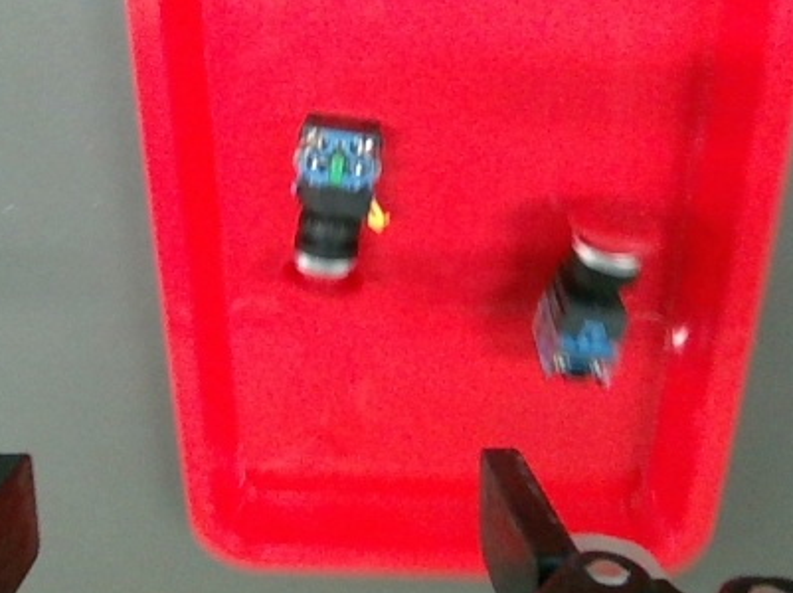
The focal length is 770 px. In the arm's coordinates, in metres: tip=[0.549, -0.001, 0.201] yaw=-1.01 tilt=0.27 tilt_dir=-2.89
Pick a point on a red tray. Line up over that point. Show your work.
Red tray: at (554, 50)
Spot straight below the gripper: (317, 219)
Error right in the picture ≈ 0.101 m
Error up in the picture ≈ 0.068 m
Picture right, in the arm's axes = (cos(yaw), sin(yaw)) = (cos(-1.01), sin(-1.01)) = (0.532, -0.847)
Picture up, in the arm's axes = (-sin(yaw), cos(yaw)) = (0.847, 0.532)
Move = error right * picture right + error up * picture up = 0.101 * (0.532, -0.847) + 0.068 * (0.847, 0.532) = (0.111, -0.049) m
New position = tip + move = (0.549, -0.001) + (0.111, -0.049) = (0.660, -0.050) m
Length of the move = sqrt(0.111^2 + (-0.049)^2) = 0.121 m
Lined up before moving (within 0.02 m)? 0.121 >= 0.02, so no
